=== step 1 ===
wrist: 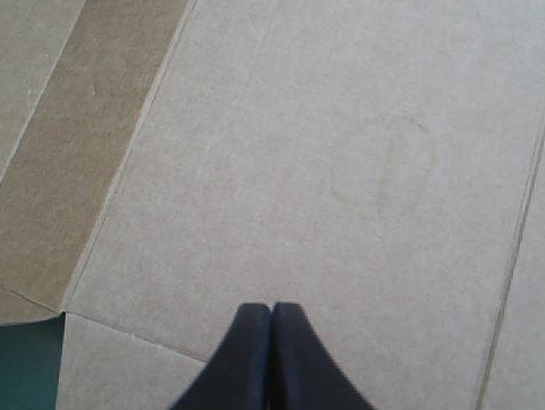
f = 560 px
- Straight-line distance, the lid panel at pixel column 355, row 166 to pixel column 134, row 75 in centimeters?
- I'd say 13.0 cm.
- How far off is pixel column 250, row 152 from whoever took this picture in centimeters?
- Approximately 27.7 cm.
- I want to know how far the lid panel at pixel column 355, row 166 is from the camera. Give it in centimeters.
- That's 27.0 cm.
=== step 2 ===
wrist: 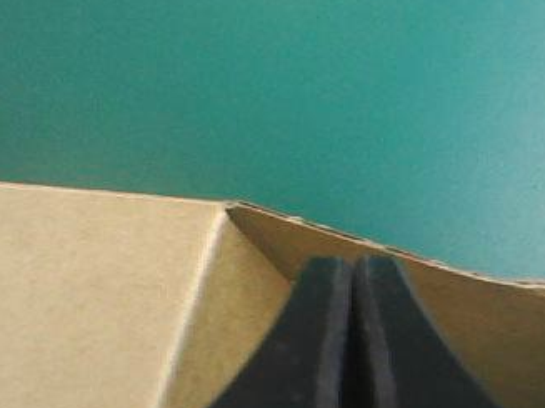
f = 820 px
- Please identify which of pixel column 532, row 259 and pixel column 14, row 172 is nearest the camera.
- It's pixel column 532, row 259.
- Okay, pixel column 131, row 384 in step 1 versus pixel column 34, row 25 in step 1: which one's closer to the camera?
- The closer one is pixel column 131, row 384 in step 1.
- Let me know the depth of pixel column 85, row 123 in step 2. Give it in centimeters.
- Its depth is about 44.3 cm.
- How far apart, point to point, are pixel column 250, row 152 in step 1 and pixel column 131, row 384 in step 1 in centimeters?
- About 12.1 cm, straight-line.
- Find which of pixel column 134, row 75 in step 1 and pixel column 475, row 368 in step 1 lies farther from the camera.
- Pixel column 134, row 75 in step 1 is further.
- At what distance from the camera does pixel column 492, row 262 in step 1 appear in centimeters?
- Roughly 24.9 cm.
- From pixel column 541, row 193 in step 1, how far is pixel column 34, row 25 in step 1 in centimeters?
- It's about 31.1 cm.
